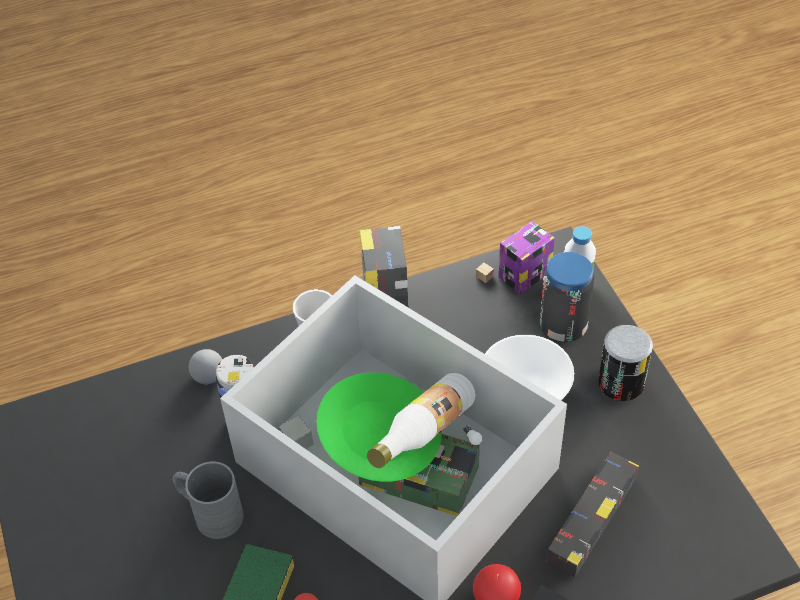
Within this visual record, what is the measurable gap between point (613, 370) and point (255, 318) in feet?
4.260

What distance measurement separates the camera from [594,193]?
325.6 centimetres

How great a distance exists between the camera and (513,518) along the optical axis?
1824 millimetres

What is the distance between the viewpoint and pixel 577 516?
70.57 inches

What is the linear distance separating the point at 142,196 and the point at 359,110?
2.171 ft

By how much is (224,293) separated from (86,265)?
37.7 cm

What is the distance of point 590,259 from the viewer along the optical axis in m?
2.039

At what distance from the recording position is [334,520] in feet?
5.875

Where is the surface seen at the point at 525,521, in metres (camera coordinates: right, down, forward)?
(0.187, 0.330, 1.832)

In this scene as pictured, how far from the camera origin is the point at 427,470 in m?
1.819

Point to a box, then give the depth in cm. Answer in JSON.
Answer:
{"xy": [525, 257], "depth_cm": 205.2}

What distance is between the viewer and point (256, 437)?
178.7 centimetres

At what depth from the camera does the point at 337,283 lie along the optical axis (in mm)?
3079

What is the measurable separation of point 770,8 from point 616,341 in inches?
87.14

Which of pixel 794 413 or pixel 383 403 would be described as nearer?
pixel 383 403

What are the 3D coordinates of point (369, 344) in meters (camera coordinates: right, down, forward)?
(-0.050, 0.073, 2.017)

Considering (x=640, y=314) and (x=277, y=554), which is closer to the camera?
(x=277, y=554)

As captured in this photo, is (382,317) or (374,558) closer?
(374,558)
